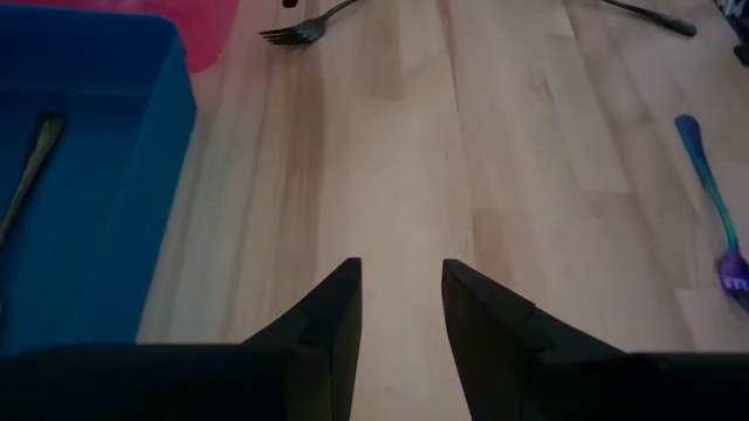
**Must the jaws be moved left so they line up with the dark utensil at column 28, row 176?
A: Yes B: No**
A

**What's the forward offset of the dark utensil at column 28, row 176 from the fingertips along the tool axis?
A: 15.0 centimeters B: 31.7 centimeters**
A

